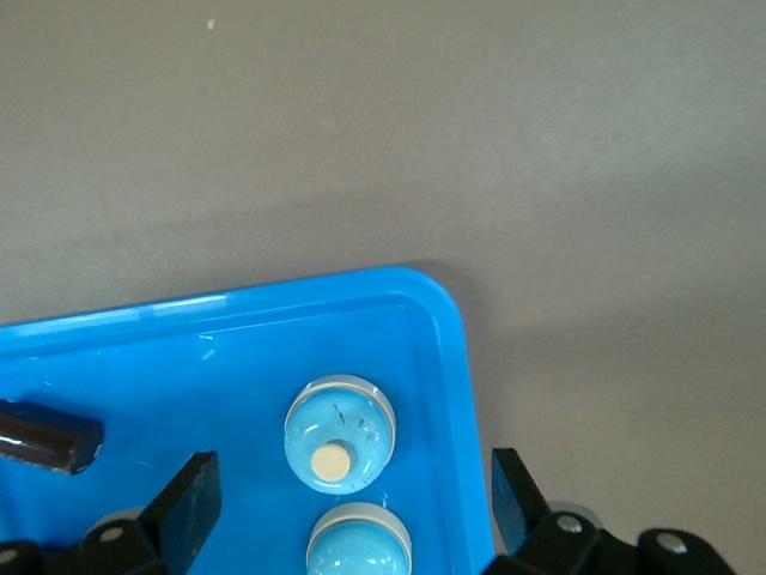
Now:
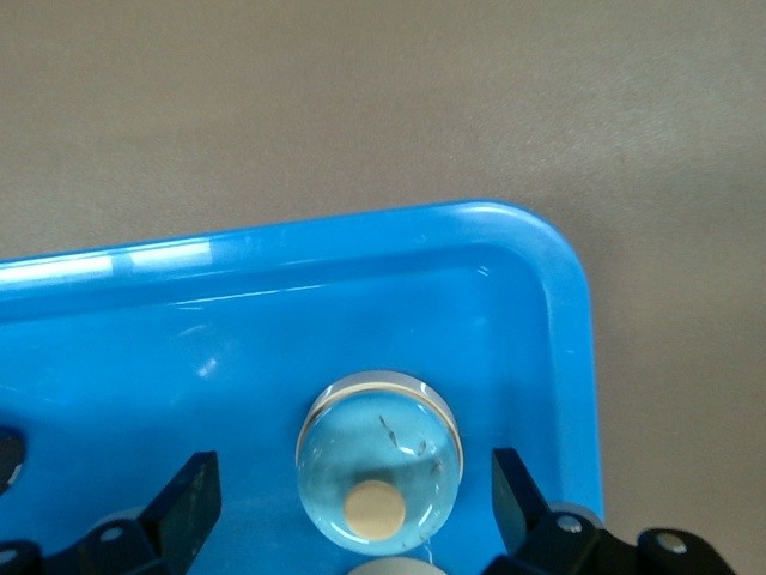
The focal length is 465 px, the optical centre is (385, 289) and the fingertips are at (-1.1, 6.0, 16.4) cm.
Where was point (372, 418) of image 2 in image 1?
[329, 405]
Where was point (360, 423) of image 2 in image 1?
[322, 409]
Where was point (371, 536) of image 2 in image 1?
[329, 479]
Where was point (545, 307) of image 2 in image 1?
[435, 334]
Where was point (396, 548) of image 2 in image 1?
[348, 488]
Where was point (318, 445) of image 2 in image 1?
[297, 424]
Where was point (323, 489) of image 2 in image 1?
[300, 452]
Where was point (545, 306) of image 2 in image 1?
[435, 333]
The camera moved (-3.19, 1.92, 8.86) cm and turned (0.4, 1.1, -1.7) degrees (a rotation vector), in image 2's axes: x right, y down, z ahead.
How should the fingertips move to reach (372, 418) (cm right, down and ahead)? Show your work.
Match in image 1: (329, 405)
Lens distortion: small
Without the rotation = (329, 405) rotated by (-0.4, -1.1, 1.7) degrees = (316, 407)
Disparity in x = 316 - 372 = -56 px
Pixels from centre = 316 - 385 = -69 px
Depth = (focal length * move right - pixels from centre * move ahead) / disparity = (465 * (-3.19) - (-69) * 8.86) / (-56) = (-1483.35 - (-611.34)) / (-56) = -872.01 / (-56) = 15.6 cm
Right of the camera = (x - centre x) * depth / focal length = (372 - 385) * 15.6 / 465 = -0.4 cm
Down from the camera = (y - centre y) * depth / focal length = (418 - 289) * 15.6 / 465 = 4.3 cm
Offset = (right, down, depth) - fingertips = (-0.4, 4.3, 15.6) - (-1.1, 6.0, 16.4) = (0.7, -1.7, -0.8) cm
Between the fingers? maybe
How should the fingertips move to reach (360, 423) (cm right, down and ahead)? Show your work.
Match in image 1: (322, 409)
Lens distortion: small
Without the rotation = (322, 409) rotated by (-0.4, -1.1, 1.7) degrees = (309, 411)
Disparity in x = 309 - 360 = -51 px
Pixels from centre = 309 - 385 = -76 px
Depth = (focal length * move right - pixels from centre * move ahead) / disparity = (465 * (-3.19) - (-76) * 8.86) / (-51) = (-1483.35 - (-673.36)) / (-51) = -809.99 / (-51) = 15.9 cm
Right of the camera = (x - centre x) * depth / focal length = (360 - 385) * 15.9 / 465 = -0.9 cm
Down from the camera = (y - centre y) * depth / focal length = (423 - 289) * 15.9 / 465 = 4.6 cm
Offset = (right, down, depth) - fingertips = (-0.9, 4.6, 15.9) - (-1.1, 6.0, 16.4) = (0.2, -1.4, -0.5) cm
Between the fingers? maybe
